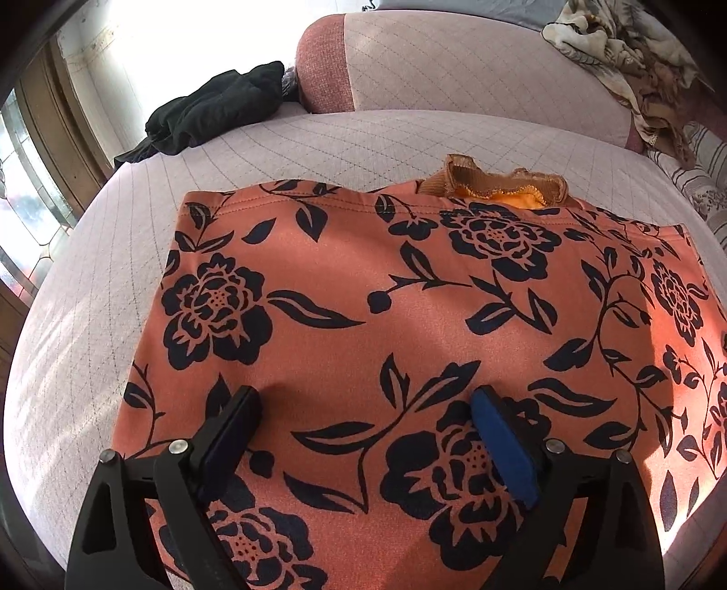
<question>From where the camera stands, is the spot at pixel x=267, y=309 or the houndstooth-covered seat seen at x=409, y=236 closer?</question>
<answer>I can't answer that: there isn't a houndstooth-covered seat in the photo.</answer>
